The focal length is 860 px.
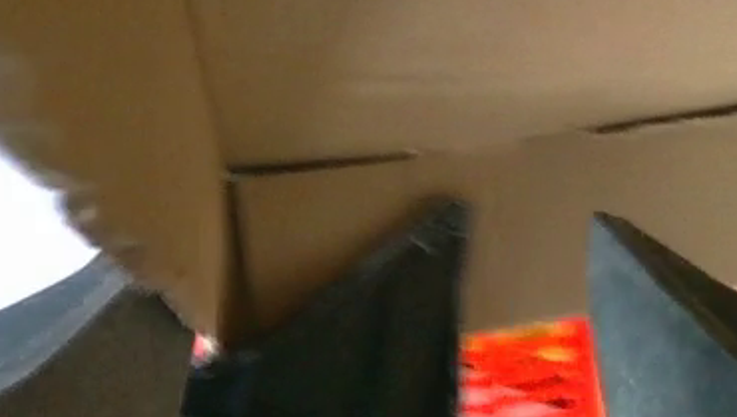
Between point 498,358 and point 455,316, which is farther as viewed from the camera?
point 498,358

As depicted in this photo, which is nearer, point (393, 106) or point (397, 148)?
point (393, 106)

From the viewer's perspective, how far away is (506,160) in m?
0.272

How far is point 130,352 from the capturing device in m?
0.110

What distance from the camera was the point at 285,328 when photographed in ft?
0.822

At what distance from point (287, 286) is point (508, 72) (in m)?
0.096

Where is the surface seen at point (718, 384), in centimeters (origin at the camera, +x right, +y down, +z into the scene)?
(3.4, 1.7, 8.4)

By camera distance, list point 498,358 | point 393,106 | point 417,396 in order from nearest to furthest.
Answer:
point 393,106, point 417,396, point 498,358

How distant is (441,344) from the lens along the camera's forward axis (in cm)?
25.8

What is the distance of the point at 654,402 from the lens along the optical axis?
0.344ft

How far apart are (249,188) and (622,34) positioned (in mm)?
119

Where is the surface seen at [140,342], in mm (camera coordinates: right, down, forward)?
(-29, 17, 113)

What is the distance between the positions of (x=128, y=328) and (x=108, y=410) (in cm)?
1.1

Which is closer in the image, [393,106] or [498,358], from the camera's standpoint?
[393,106]

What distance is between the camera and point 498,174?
27.3 centimetres

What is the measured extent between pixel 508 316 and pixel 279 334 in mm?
76

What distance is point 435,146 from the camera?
0.264 meters

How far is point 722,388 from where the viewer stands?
0.273 feet

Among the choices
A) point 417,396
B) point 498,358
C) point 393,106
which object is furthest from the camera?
point 498,358

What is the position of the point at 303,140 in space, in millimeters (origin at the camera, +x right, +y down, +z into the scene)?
(-18, -19, 240)

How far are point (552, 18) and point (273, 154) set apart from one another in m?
0.098

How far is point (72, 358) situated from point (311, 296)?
168 millimetres

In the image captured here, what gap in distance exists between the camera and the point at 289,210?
0.860ft
